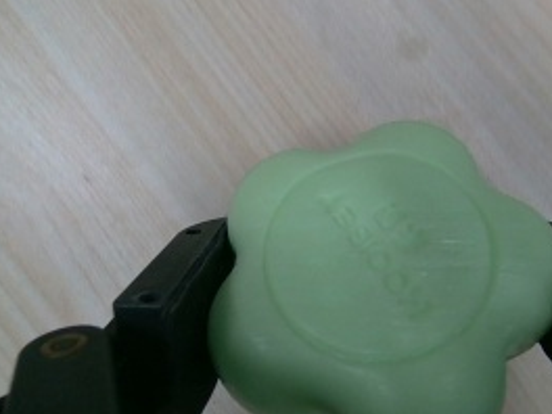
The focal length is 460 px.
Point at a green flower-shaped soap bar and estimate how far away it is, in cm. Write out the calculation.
Position in the image: (394, 289)
Endpoints: (230, 229), (535, 338)
Span in the image = √((535 - 230)² + (338 - 229)²) = 324 px
True span ≈ 5.3 cm
Distance = focal length × true span / span in the image = 460 × 5.3 / 324 = 7.5 cm
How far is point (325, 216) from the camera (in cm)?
7.3
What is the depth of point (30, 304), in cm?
12.0
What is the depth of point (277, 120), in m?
0.12
